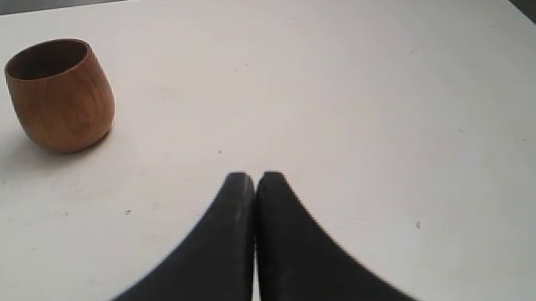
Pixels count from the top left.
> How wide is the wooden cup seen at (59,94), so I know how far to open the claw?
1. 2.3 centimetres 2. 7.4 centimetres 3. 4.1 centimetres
2
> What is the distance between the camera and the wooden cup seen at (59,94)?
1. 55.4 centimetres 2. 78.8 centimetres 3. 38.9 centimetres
3
